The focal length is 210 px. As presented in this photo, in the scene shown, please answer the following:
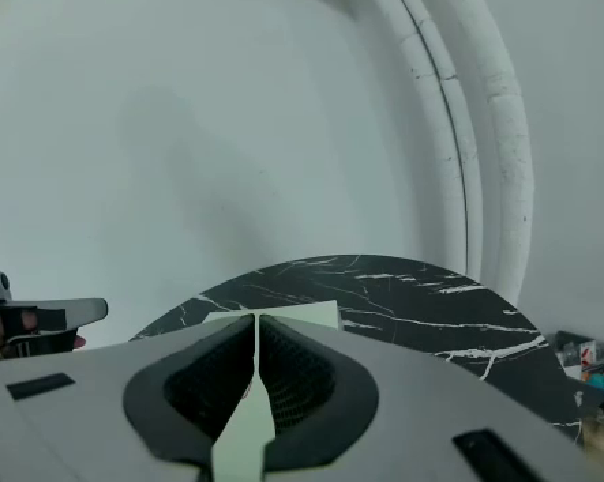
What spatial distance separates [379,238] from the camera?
81.7cm

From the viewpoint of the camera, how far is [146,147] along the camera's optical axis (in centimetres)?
43.1

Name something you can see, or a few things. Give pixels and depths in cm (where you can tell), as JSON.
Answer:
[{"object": "table", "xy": [423, 296], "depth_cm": 33.9}, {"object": "sheet", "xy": [239, 447]}]

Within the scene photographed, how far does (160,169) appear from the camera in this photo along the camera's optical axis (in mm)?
462

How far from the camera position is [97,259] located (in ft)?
1.405

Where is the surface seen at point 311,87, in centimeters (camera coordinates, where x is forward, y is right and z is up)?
(58.6, 5.1, 50.6)

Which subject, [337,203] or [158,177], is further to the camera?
[337,203]

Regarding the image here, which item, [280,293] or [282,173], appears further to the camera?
[282,173]

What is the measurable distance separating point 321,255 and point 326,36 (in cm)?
81.9

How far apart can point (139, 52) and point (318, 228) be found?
2.663 feet

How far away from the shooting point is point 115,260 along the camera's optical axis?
45.4 centimetres

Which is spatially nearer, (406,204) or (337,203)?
(337,203)

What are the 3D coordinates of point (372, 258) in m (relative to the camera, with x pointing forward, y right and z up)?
(0.512, 0.174, -0.043)

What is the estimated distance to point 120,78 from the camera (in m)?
0.338

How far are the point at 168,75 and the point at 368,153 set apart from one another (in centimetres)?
72.0

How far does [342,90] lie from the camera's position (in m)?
0.633

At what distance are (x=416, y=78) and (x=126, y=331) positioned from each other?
114.2cm

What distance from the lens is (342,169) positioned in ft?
2.266
